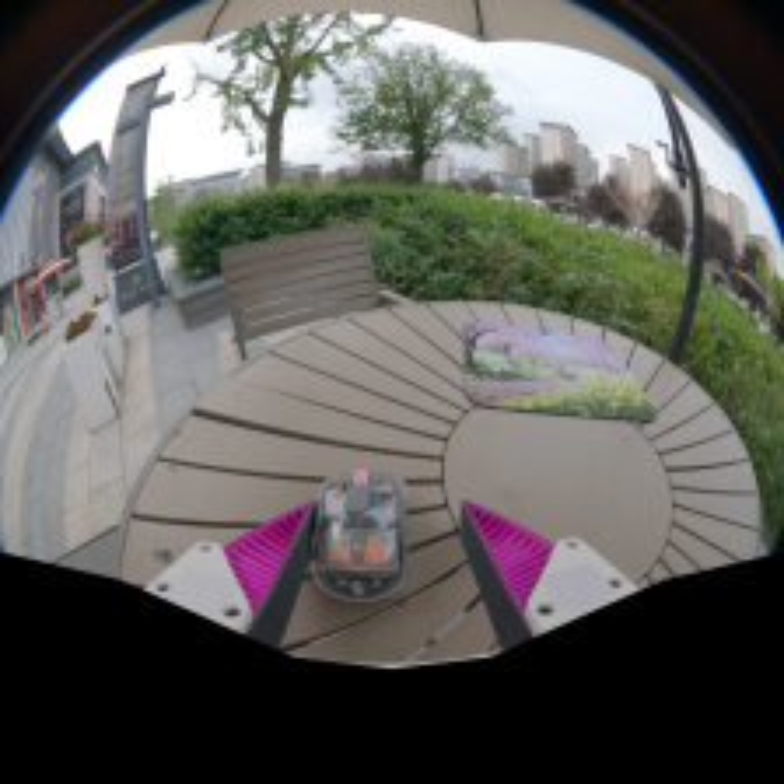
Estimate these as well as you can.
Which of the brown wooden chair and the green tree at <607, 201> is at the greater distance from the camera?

the green tree

